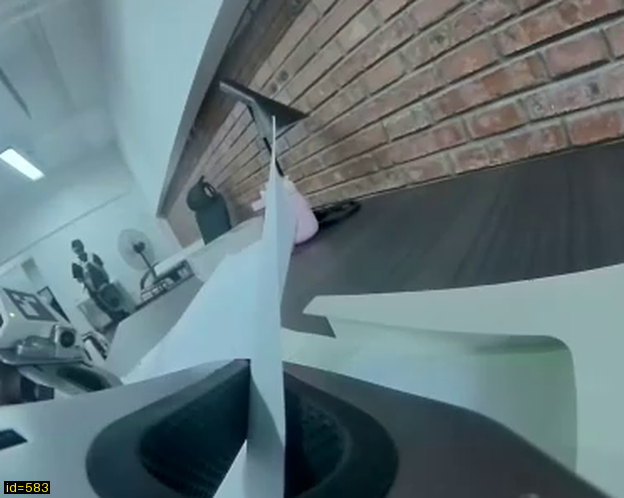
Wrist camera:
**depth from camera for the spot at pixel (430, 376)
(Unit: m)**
0.17

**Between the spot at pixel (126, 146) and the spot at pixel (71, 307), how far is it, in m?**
3.15

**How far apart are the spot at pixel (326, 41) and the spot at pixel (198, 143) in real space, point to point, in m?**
1.13

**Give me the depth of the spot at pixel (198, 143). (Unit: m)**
1.37

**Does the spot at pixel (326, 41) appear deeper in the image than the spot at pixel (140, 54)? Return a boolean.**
false

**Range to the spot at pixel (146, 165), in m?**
2.24

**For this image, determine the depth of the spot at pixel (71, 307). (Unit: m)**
3.24

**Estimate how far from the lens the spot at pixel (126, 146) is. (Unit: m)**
2.71

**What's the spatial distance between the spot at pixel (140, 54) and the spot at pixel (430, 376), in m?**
1.72

